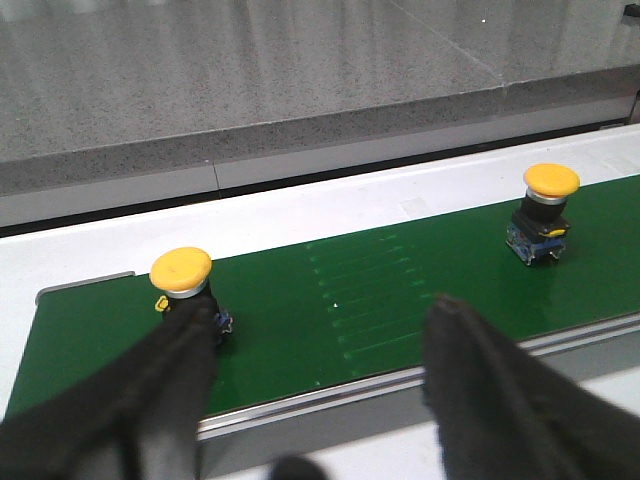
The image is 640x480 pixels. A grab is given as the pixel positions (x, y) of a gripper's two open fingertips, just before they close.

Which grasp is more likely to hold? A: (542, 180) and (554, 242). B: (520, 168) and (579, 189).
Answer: A

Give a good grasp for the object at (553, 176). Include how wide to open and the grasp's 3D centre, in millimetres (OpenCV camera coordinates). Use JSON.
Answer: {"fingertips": [[503, 199], [587, 216]], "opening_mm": 60, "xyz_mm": [171, -8, 379]}

